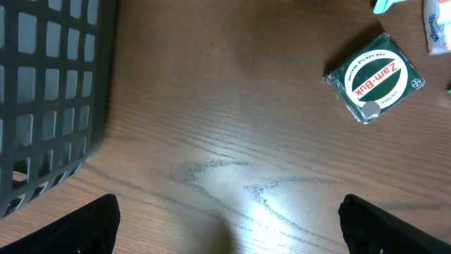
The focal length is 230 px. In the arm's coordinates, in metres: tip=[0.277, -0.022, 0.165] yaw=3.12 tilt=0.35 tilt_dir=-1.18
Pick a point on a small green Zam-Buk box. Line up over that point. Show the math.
Small green Zam-Buk box: pixel (376, 78)
Where the gripper would land: (248, 135)
Error right in the picture ≈ 0.122 m
Error up in the picture ≈ 0.064 m
Picture right, in the arm's axes = (cos(yaw), sin(yaw)) = (cos(3.12), sin(3.12)) = (-1.000, 0.022)
Picture up, in the arm's axes = (-sin(yaw), cos(yaw)) = (-0.022, -1.000)
Move = error right × picture right + error up × picture up = 0.122 × (-1.000, 0.022) + 0.064 × (-0.022, -1.000) = (-0.123, -0.061) m
New position = tip + move = (0.277, -0.022) + (-0.123, -0.061) = (0.154, -0.083) m
Distance to move = √((-0.123)² + (-0.061)²) = 0.137 m
Lined up already (within 0.02 m)? 0.137 ≥ 0.02, so no
